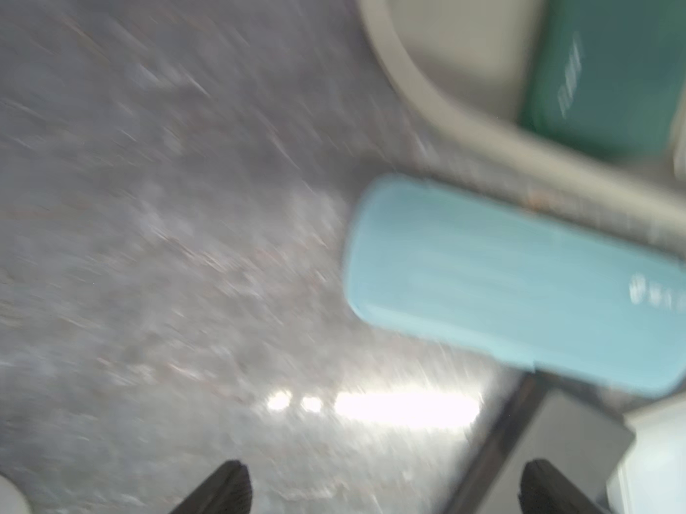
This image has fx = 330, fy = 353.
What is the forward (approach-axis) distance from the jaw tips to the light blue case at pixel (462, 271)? 10.7 cm
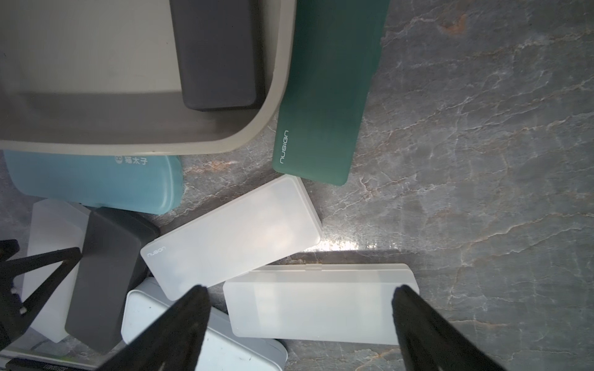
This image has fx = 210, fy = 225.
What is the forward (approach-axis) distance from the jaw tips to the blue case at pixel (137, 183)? 12.9 cm
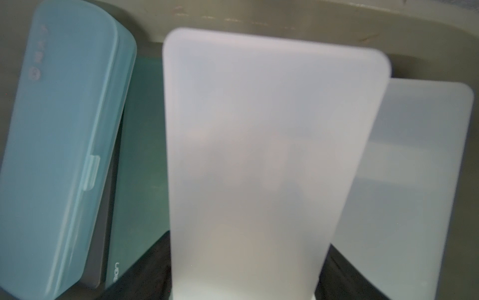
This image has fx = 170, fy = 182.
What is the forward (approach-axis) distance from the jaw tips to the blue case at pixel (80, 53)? 6.1 cm
